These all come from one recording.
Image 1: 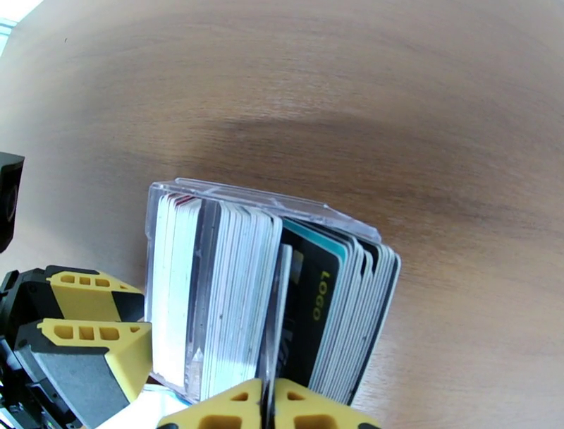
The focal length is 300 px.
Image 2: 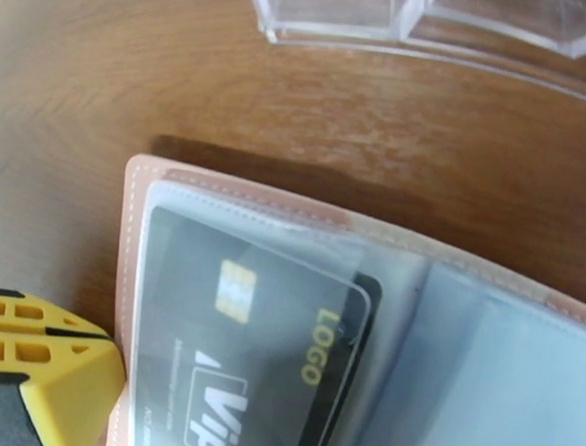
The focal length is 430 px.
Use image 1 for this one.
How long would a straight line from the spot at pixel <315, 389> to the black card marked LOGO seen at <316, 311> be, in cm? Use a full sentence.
The straight-line distance between the spot at pixel <315, 389> and the black card marked LOGO seen at <316, 311> is 2.7 cm.
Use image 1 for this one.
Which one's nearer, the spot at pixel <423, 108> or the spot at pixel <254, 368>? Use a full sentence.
Between the spot at pixel <423, 108> and the spot at pixel <254, 368>, the one more in the foreground is the spot at pixel <254, 368>.
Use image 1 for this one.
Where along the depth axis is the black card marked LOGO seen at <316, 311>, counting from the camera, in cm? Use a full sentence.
The camera sees the black card marked LOGO seen at <316, 311> at a depth of 8.7 cm.
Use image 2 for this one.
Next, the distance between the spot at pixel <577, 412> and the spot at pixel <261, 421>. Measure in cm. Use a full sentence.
The actual distance between the spot at pixel <577, 412> and the spot at pixel <261, 421> is close to 7.3 cm.
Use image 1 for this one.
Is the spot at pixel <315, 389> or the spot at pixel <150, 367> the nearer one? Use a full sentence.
Comparing the spot at pixel <315, 389> with the spot at pixel <150, 367>, the nearer to the camera is the spot at pixel <315, 389>.
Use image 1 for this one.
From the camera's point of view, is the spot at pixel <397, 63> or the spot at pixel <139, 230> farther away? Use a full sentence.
Between the spot at pixel <139, 230> and the spot at pixel <397, 63>, the greater distance from the camera belongs to the spot at pixel <139, 230>.
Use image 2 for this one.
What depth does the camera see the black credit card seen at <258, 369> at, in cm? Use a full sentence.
The camera depth at the black credit card seen at <258, 369> is 8.7 cm.
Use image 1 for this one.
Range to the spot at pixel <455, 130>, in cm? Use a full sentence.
The distance between the camera and the spot at pixel <455, 130> comes out to 13.0 cm.
